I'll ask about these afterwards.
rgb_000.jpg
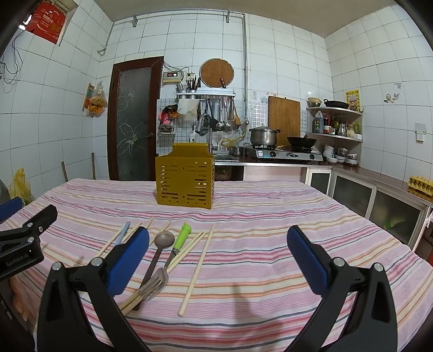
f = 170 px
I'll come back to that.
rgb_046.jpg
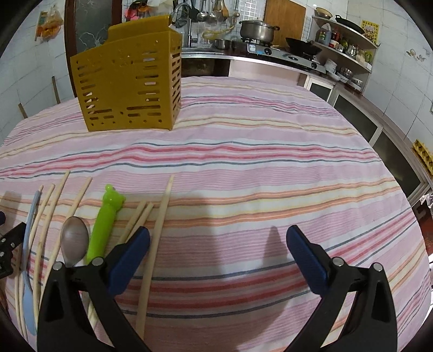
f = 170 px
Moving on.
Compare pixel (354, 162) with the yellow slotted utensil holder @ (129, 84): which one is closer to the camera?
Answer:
yellow slotted utensil holder @ (129, 84)
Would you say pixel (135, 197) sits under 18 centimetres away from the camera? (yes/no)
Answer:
yes
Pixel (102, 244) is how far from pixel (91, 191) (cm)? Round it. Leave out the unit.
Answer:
6
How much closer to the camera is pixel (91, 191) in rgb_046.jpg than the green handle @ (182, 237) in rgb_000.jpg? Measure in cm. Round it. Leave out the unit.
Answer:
14
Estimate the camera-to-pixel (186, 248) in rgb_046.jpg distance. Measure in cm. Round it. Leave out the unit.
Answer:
11
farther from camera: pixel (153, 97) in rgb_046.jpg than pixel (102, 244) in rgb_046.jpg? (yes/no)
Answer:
yes
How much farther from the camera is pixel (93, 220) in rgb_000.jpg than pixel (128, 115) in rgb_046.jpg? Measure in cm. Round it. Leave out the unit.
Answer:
11
